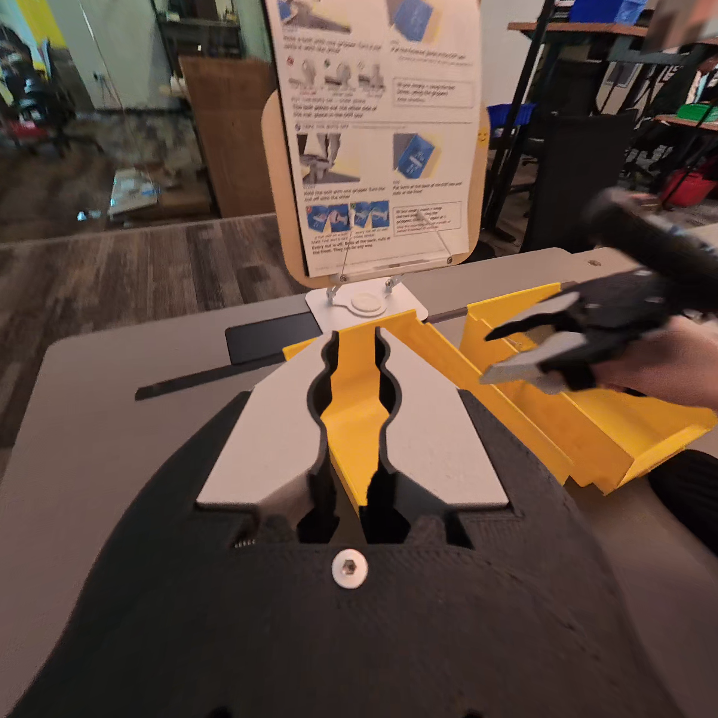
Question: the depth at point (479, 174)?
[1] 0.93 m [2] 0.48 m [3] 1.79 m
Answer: [2]

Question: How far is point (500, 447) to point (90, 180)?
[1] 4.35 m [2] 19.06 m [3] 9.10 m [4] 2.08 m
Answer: [1]

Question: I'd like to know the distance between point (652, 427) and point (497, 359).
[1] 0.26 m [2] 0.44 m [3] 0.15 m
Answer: [1]

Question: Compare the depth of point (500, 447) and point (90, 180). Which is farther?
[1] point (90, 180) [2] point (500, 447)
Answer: [1]

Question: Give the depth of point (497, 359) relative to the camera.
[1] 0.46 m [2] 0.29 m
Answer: [1]

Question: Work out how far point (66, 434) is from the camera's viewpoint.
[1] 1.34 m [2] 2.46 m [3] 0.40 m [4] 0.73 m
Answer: [3]

